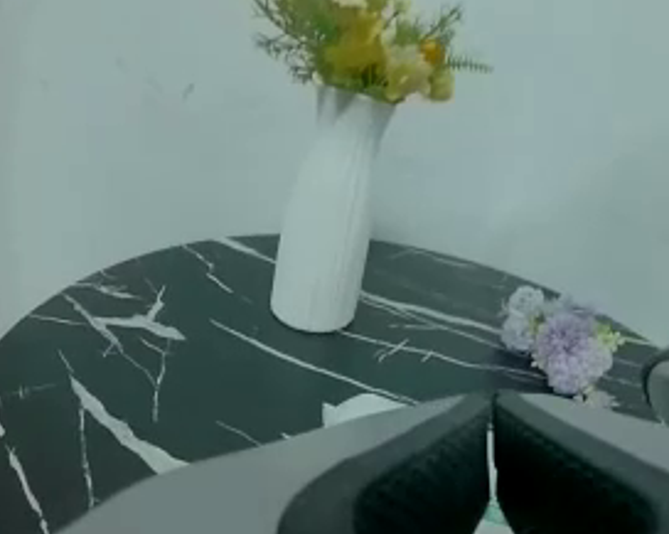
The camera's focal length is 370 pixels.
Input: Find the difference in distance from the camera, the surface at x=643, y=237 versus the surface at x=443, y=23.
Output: Around 0.179 m
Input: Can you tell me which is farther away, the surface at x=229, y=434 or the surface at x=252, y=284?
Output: The surface at x=252, y=284
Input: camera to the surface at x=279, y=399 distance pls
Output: Around 0.314 m
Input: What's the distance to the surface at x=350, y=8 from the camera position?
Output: Around 0.263 m
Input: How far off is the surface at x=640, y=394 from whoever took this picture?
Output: Around 0.333 m
